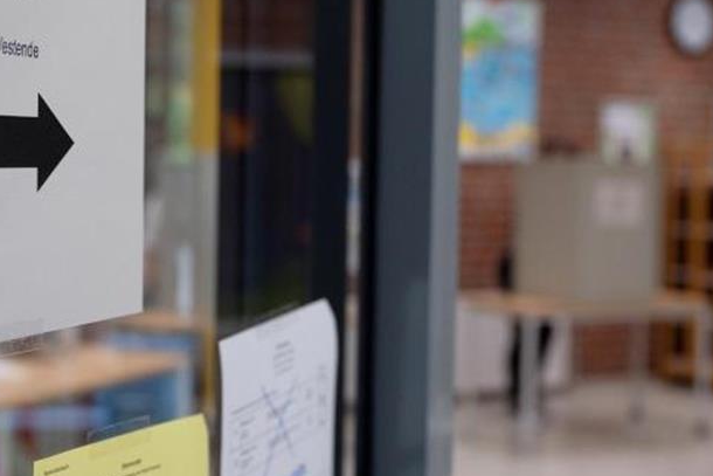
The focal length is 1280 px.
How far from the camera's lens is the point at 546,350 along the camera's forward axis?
307 inches

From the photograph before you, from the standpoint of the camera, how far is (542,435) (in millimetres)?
6647

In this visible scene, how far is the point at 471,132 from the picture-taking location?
8030 mm

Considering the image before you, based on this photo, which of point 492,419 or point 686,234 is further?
point 686,234

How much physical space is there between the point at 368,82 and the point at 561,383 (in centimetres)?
686

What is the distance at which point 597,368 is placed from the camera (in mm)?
8749

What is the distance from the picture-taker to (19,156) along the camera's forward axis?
758 millimetres

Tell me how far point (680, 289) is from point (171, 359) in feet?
17.7

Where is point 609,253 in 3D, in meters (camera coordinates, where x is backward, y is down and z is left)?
(-6.51, 0.08, -1.30)

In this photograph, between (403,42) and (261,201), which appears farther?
(261,201)

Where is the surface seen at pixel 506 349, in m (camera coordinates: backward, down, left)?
(-7.61, 0.66, -0.90)

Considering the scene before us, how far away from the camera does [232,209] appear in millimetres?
1707

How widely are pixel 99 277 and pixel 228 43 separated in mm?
1222

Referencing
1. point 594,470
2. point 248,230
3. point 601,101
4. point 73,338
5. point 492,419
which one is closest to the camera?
point 248,230

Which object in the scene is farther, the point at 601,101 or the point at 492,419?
the point at 601,101

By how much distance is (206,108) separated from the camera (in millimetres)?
6530

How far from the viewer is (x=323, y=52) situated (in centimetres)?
138

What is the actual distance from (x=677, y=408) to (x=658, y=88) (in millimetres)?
2454

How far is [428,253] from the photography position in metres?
1.40

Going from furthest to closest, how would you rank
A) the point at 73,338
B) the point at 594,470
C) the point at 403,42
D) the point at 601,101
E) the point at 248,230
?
1. the point at 601,101
2. the point at 594,470
3. the point at 73,338
4. the point at 248,230
5. the point at 403,42

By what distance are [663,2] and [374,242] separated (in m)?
7.86

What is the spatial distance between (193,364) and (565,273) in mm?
3049

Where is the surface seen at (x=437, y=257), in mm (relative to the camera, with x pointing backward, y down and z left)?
(-1410, 22, -90)
